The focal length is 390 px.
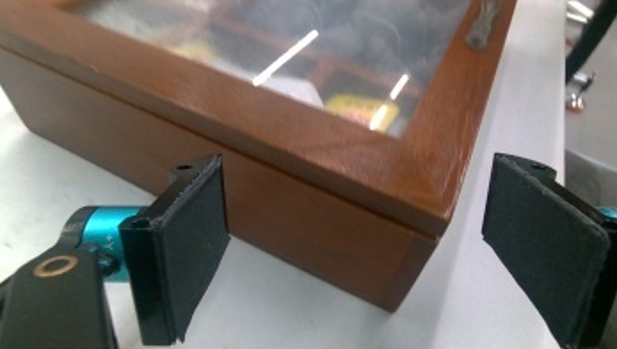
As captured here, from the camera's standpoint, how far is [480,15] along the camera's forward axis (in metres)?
0.183

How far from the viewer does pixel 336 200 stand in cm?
11.6

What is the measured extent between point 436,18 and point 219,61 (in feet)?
0.399

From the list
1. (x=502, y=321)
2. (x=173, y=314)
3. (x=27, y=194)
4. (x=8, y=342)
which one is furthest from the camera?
(x=27, y=194)

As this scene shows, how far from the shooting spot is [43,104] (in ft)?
0.547

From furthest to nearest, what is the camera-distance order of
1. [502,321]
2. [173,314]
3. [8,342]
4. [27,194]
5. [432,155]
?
[27,194], [502,321], [432,155], [173,314], [8,342]

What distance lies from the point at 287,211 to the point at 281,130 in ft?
0.094

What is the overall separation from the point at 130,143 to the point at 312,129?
3.06 inches

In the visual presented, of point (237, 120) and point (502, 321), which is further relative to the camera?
point (502, 321)

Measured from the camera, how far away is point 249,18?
190 millimetres

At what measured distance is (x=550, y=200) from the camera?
7.9cm

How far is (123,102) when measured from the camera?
0.138 meters

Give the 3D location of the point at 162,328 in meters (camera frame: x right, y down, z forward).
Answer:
(-0.028, 0.030, 0.075)

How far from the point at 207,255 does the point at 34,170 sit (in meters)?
0.135

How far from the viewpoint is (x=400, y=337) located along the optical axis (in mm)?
141

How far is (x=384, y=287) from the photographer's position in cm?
13.5

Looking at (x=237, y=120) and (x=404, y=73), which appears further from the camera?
(x=404, y=73)

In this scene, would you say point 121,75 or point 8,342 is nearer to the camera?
point 8,342

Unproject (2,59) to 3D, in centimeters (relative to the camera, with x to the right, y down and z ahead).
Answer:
(-12.3, -4.6, 15.8)

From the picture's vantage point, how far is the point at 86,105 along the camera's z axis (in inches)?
5.95

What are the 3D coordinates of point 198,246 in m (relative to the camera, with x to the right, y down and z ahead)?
(-0.024, 0.016, 0.086)

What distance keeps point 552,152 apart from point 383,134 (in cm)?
15.3
